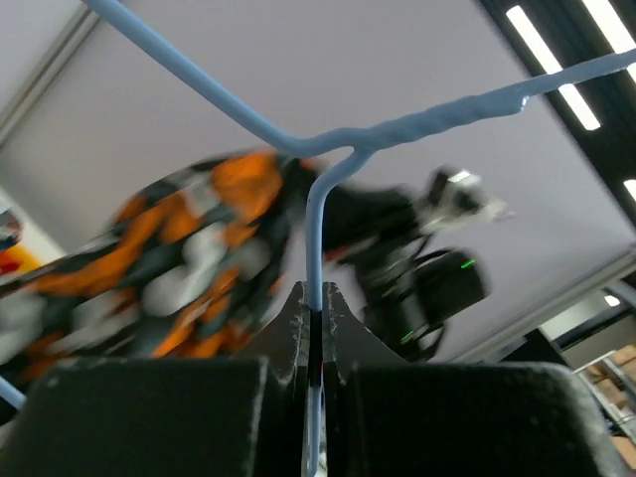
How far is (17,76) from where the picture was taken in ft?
2.484

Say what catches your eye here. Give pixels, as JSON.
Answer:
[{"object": "light blue hanger", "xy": [314, 238]}]

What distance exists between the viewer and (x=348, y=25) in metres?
0.696

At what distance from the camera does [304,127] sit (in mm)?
763

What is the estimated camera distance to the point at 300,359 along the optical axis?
0.076m

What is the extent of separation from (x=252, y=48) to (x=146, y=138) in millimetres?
289

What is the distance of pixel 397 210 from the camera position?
1.133 ft

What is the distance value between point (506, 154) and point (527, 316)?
0.351 metres

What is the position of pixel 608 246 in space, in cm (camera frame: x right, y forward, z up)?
(56.7, 76.0, -3.7)

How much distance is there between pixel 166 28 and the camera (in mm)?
741

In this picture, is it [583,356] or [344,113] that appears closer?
[344,113]

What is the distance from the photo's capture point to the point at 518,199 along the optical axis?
0.751 metres

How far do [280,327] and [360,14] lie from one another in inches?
28.31

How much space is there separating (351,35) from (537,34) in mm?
310

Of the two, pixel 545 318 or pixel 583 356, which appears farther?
pixel 583 356

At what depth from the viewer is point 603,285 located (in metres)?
0.769

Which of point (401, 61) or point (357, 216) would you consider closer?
point (357, 216)

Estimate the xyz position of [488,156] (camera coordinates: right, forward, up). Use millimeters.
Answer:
(316, 733, 136)
